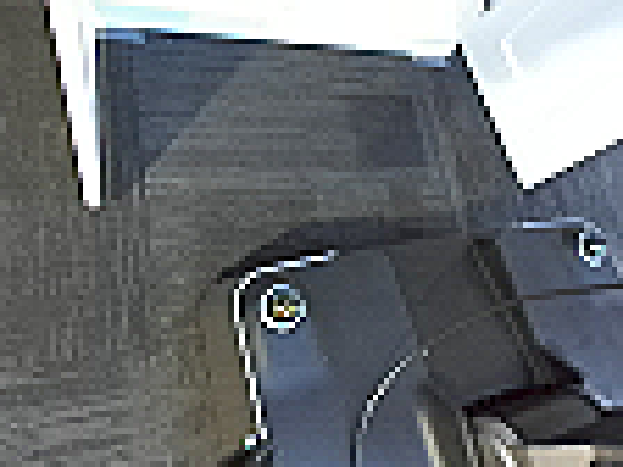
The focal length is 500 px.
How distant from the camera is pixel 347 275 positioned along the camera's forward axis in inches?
25.88

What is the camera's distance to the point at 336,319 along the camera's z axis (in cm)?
62.3

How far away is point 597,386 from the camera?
700 millimetres

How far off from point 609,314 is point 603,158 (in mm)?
730

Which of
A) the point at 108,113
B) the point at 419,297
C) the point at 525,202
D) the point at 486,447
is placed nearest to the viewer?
the point at 486,447

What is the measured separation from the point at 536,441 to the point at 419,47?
95.2cm

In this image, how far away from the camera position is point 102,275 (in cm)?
81.3

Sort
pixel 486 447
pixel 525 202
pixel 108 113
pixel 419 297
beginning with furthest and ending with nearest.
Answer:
1. pixel 525 202
2. pixel 108 113
3. pixel 419 297
4. pixel 486 447

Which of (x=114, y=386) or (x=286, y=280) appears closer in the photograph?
(x=286, y=280)

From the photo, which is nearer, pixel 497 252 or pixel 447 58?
pixel 497 252

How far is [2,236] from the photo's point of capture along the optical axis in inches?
30.75

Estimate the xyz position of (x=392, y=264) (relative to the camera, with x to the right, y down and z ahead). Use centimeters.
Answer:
(11.2, 4.3, 68.6)

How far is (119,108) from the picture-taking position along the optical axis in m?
0.907

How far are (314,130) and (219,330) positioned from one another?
0.537 m

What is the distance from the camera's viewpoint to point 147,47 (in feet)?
3.164

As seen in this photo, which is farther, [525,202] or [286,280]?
[525,202]

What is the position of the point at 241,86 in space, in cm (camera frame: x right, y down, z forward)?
(-13.6, -29.1, 100.9)

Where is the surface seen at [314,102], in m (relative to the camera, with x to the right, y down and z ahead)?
(0.007, -0.273, 1.059)

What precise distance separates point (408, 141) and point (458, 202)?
17.8cm

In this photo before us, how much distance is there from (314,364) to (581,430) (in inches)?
11.89

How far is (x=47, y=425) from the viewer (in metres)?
0.722

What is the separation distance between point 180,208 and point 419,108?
60.2 centimetres

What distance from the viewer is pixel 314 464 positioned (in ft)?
1.772
